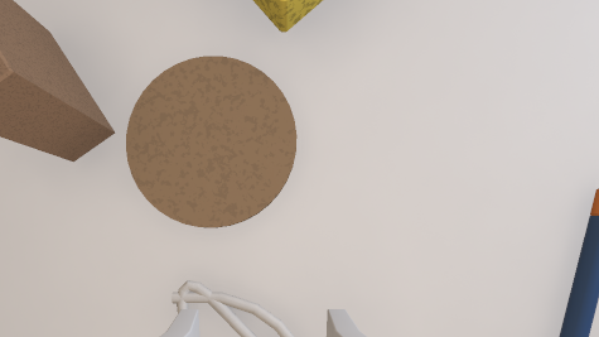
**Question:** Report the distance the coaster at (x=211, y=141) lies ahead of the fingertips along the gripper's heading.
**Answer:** approx. 4 cm

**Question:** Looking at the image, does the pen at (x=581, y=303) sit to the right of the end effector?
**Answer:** yes

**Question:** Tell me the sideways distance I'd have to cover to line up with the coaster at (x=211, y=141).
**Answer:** left 3 cm

